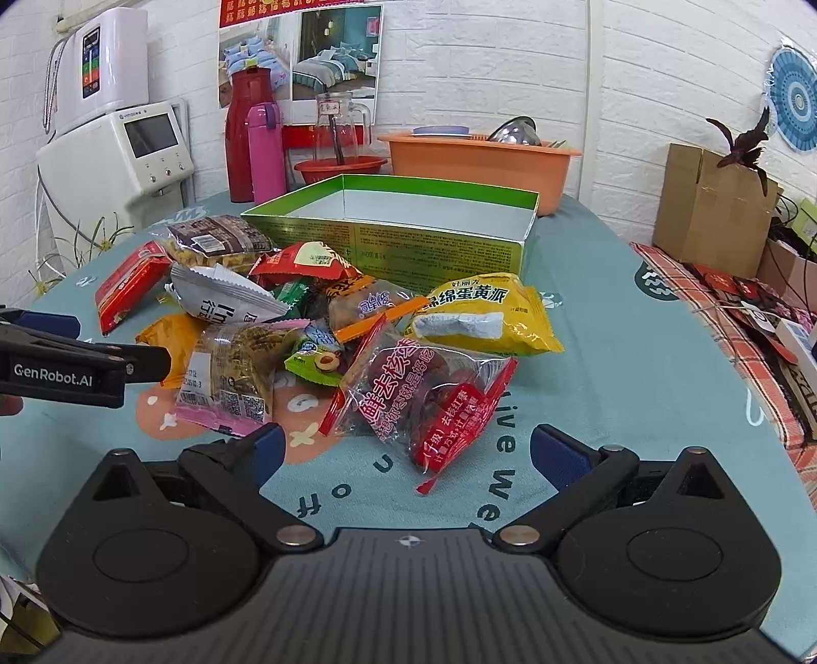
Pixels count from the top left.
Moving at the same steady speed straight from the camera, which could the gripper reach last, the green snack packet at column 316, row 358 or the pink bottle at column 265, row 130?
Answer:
The pink bottle
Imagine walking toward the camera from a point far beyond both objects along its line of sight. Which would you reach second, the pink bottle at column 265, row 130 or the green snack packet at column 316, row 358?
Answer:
The green snack packet
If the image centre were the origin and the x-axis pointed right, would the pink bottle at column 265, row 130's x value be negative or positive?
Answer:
Negative
